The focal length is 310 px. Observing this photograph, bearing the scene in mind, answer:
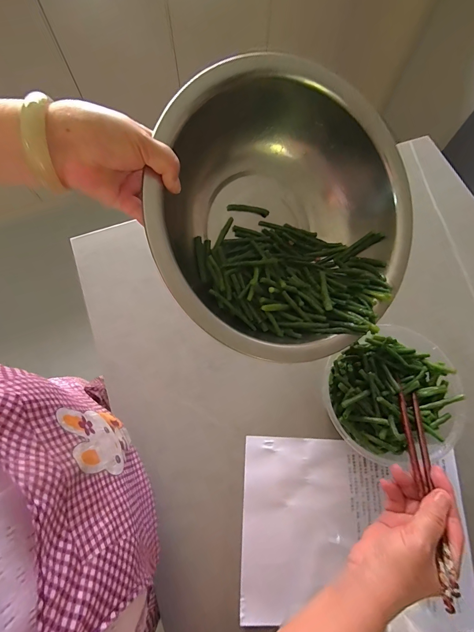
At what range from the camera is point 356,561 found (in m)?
0.297

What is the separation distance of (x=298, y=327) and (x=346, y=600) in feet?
0.847

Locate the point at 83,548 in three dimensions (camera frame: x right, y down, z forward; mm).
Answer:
(-107, 161, 216)

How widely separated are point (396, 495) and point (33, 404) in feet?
1.195

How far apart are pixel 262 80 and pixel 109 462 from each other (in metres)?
0.404

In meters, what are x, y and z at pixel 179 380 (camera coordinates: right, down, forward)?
(-0.085, 0.095, 0.462)

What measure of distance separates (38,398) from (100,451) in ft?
0.258

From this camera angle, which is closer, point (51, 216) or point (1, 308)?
point (51, 216)

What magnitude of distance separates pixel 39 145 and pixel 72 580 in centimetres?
29.9

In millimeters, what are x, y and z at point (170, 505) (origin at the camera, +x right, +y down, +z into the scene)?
(-87, 248, 407)

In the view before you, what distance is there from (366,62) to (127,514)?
2034mm

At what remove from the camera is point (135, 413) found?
0.440 metres

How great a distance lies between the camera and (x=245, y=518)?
0.402m

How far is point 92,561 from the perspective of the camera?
0.711 feet

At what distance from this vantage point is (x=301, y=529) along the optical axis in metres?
0.397

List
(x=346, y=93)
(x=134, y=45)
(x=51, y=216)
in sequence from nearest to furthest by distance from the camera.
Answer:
(x=346, y=93)
(x=134, y=45)
(x=51, y=216)

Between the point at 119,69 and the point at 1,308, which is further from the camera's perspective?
the point at 1,308

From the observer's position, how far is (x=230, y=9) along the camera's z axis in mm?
1236

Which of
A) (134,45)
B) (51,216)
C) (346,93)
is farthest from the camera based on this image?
(51,216)

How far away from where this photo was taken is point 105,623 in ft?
0.671

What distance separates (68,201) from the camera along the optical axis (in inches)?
62.49

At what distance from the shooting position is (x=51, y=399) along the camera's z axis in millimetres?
263

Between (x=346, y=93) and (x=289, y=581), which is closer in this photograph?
(x=346, y=93)
